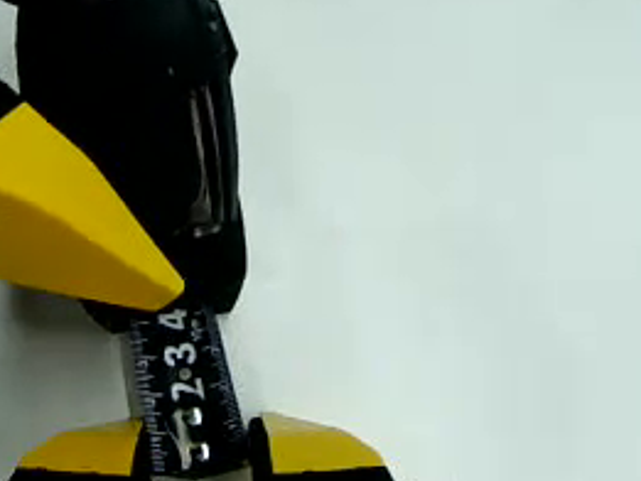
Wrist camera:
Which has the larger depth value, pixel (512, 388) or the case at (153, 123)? Pixel (512, 388).
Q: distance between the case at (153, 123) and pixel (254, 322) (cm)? About 7 centimetres.
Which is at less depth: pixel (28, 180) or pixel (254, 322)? Pixel (28, 180).
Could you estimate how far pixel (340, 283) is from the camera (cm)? About 15 centimetres.
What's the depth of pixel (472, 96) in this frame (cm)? About 20 centimetres.
